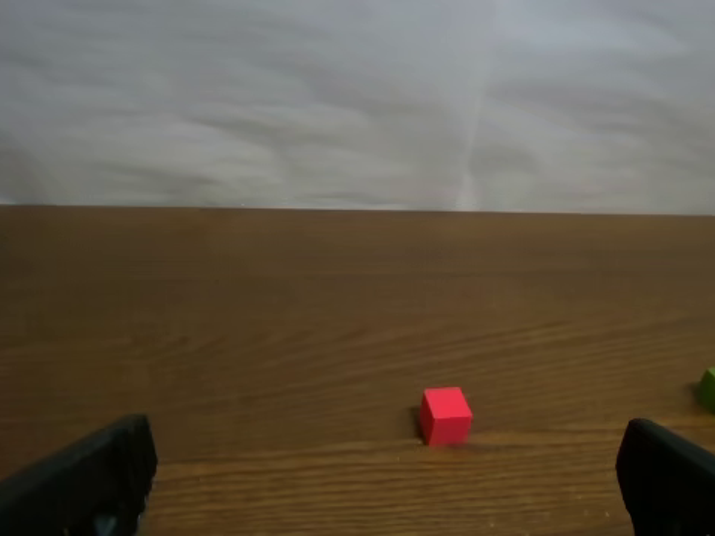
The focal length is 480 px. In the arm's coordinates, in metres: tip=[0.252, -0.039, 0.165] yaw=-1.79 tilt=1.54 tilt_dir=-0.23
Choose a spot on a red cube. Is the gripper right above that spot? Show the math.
Red cube: at (444, 408)
Spot straight below the gripper: below the image
Gap right in the image ≈ 0.052 m
Gap up in the image ≈ 0.166 m
Image right, in the arm's axes = (cos(yaw), sin(yaw)) = (cos(-1.79), sin(-1.79)) = (-0.217, -0.976)
Image up, in the arm's axes = (-sin(yaw), cos(yaw)) = (0.976, -0.217)
Move = gap right · image right + gap up · image up = 0.052 · (-0.217, -0.976) + 0.166 · (0.976, -0.217) = (0.151, -0.087) m
Target = tip + move = (0.252, -0.039) + (0.151, -0.087) = (0.403, -0.126) m
Length of the move = √(0.151² + (-0.087)²) = 0.174 m
Lined up (within 0.02 m)? 0.174 ≥ 0.02, so no
